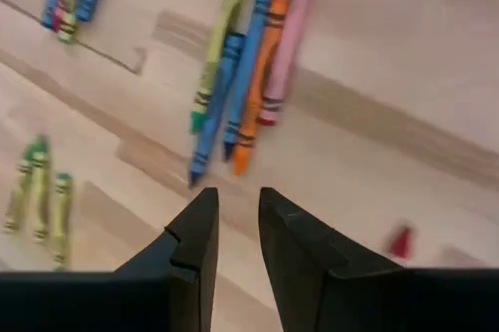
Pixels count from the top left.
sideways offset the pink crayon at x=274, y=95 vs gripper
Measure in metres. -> Right: 0.019 m
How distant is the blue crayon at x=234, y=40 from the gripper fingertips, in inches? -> 3.6 in
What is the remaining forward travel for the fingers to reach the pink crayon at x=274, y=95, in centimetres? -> 6.2 cm
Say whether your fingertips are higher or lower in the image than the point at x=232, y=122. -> Lower
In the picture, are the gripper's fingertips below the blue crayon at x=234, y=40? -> Yes
